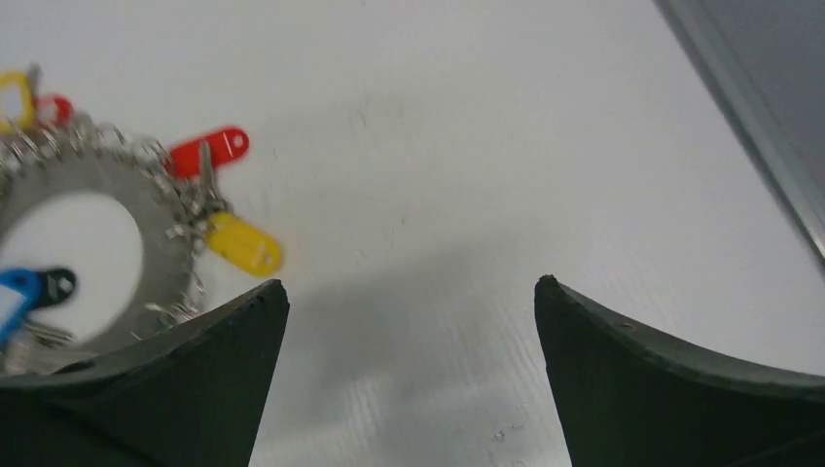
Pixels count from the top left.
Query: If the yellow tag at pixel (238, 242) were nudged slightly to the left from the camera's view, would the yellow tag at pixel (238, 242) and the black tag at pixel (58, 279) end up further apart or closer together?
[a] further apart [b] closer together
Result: b
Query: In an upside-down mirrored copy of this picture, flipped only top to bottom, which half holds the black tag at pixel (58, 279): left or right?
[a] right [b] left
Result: b
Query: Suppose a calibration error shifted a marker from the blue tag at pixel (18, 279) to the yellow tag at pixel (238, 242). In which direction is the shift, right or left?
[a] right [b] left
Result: a
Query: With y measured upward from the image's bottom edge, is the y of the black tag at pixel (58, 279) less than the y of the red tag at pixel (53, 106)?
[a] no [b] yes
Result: b
